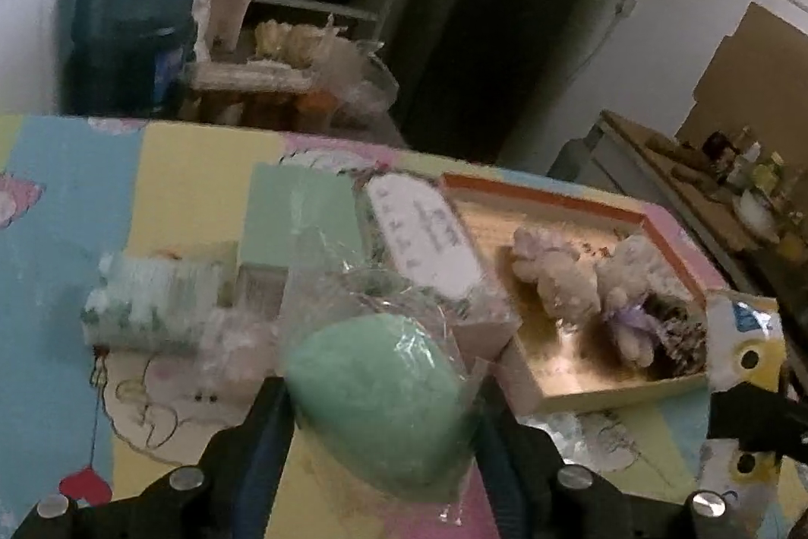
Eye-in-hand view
Q: What's the camera's distance to the pale green soft ball at pixel (x=377, y=389)?
A: 65 mm
B: 146 mm
C: 97 mm
D: 218 mm
A: C
Q: Check whether the width of the pale green soft ball at pixel (x=377, y=389) is under 18 mm.
A: No
B: Yes
A: A
